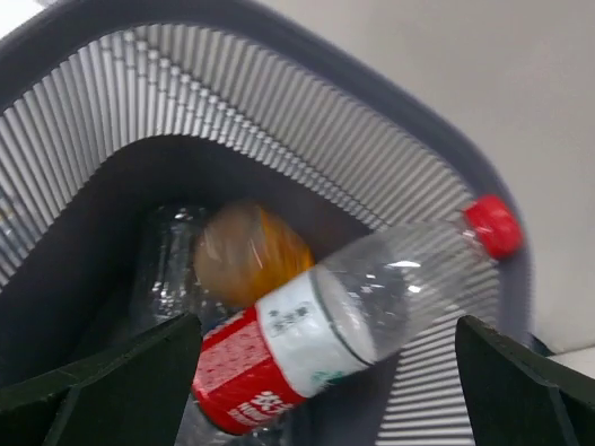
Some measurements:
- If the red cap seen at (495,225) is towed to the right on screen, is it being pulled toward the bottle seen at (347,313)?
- no
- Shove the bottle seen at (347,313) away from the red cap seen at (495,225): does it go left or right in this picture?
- left
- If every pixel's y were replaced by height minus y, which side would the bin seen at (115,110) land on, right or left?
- left
